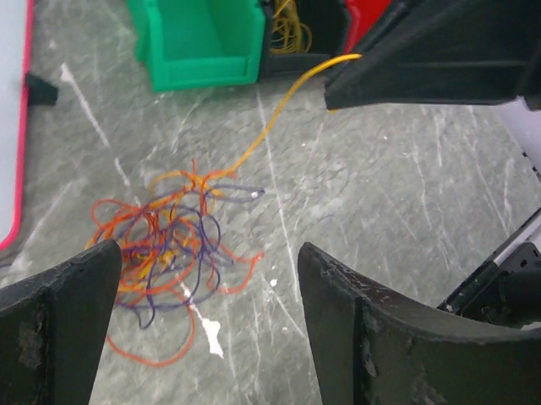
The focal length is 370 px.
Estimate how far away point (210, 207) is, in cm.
37.6
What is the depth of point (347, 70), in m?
0.17
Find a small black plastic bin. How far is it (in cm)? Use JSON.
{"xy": [325, 16], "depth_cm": 44.6}
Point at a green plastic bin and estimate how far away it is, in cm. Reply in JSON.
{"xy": [200, 35], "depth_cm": 43.5}
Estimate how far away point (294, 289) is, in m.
0.38
